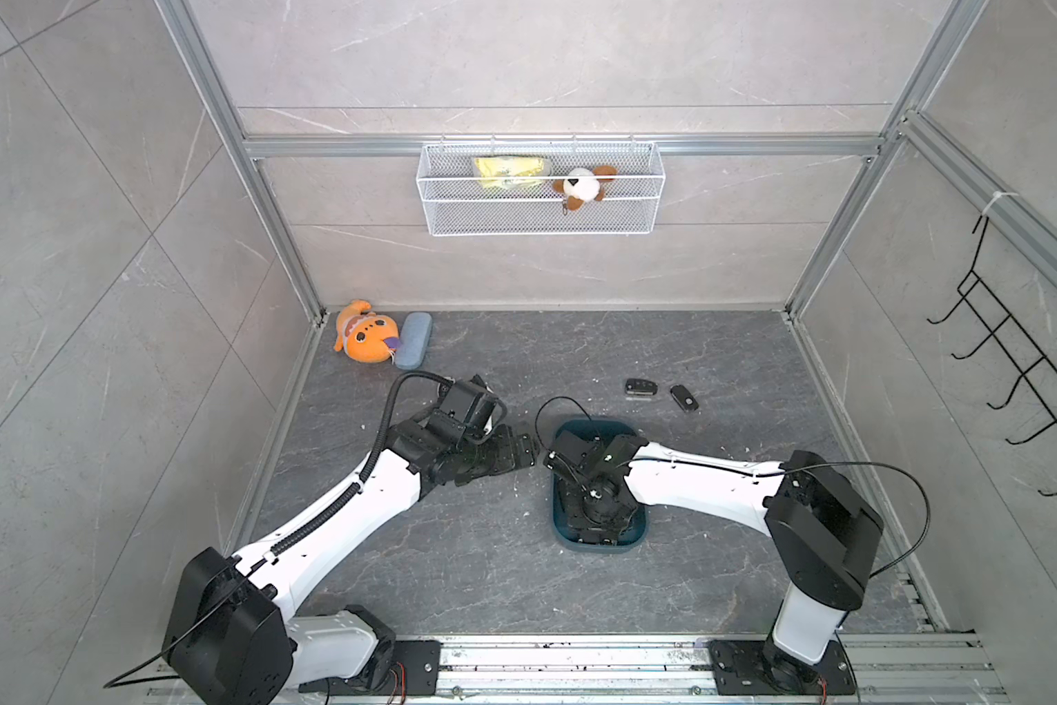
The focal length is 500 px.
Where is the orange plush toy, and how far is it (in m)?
(364, 335), 1.070 m
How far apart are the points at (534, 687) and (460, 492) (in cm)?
33.2
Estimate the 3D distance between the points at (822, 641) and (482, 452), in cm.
46.3
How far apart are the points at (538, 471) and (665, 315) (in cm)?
51.6
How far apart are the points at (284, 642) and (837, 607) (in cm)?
50.7
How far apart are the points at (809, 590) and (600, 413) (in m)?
0.573
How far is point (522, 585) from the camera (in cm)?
83.1
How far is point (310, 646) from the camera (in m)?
0.515
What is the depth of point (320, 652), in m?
0.541
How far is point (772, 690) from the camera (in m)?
0.728
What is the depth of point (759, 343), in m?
1.173
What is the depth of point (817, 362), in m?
1.200
